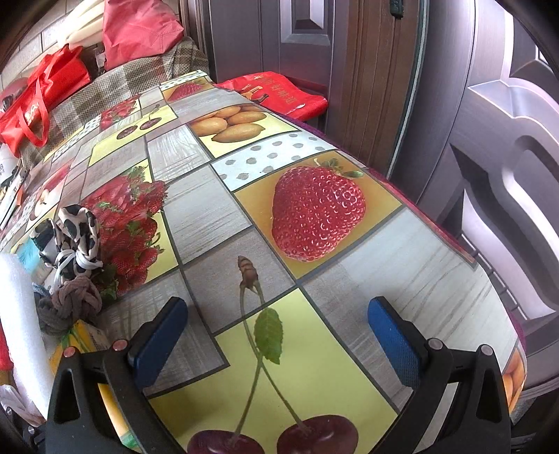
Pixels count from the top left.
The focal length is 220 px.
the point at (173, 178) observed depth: 0.176 m
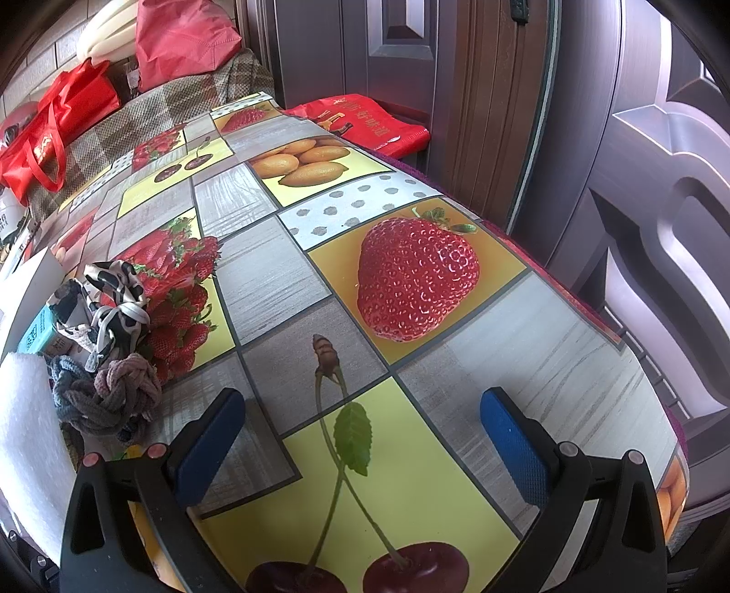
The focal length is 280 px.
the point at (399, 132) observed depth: 0.494 m
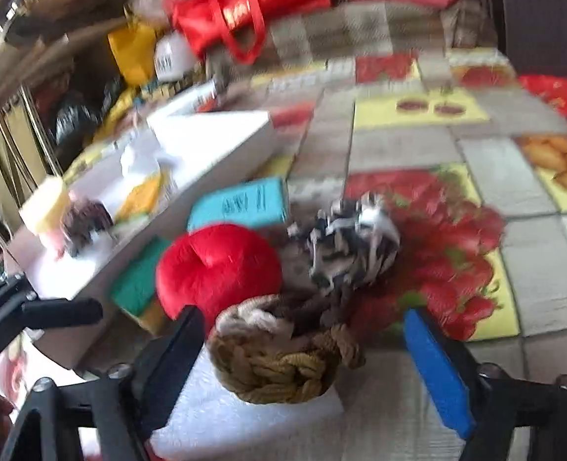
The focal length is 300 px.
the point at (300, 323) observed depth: 0.124 m
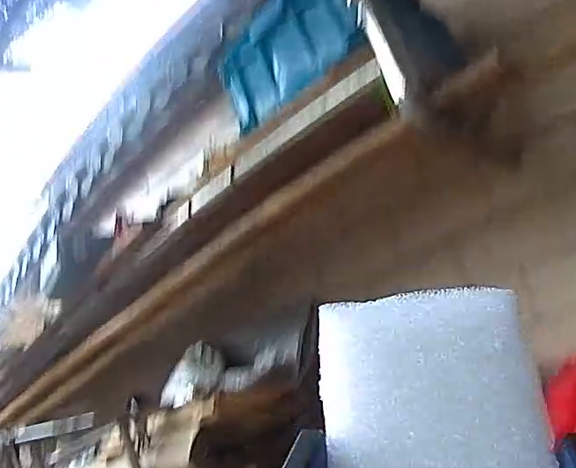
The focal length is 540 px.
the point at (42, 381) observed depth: 1.831 m
